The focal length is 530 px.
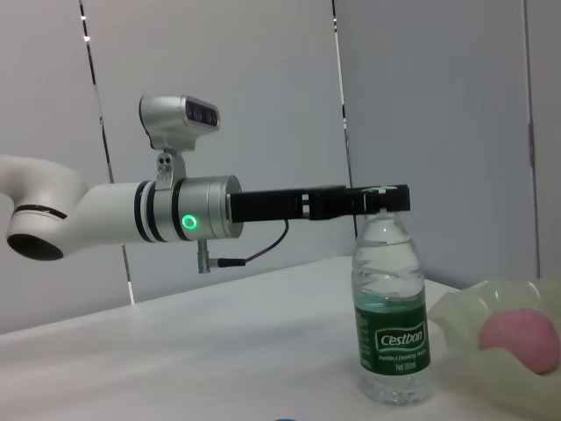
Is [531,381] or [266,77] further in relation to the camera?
[266,77]

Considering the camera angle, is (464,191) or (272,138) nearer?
(464,191)

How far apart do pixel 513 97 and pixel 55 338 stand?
63.8 cm

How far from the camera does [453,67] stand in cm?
66.6

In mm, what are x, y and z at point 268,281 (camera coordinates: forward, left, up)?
(850, 28, -112)

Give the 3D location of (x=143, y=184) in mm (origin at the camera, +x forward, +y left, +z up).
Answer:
(496, 133, 25)

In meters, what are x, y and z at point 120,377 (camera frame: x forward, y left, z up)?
(0.562, 0.174, -0.174)

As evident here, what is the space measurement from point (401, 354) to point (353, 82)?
56.7 cm

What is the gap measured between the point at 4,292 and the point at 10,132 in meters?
0.23

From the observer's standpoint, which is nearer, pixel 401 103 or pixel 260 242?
pixel 401 103

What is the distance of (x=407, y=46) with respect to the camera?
0.74 m

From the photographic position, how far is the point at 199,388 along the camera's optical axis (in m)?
0.52

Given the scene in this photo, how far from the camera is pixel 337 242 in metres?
0.96

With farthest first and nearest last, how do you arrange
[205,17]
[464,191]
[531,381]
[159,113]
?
1. [205,17]
2. [464,191]
3. [159,113]
4. [531,381]

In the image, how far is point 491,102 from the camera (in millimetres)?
621

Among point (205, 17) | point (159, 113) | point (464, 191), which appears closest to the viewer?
point (159, 113)

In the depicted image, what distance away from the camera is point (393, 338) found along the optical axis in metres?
0.42

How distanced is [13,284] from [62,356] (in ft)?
0.63

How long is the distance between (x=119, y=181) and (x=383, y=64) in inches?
17.15

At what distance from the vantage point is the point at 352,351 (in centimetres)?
55.7

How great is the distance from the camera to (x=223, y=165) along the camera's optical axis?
0.86m

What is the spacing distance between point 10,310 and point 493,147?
2.272 ft

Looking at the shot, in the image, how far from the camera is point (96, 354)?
0.63 m
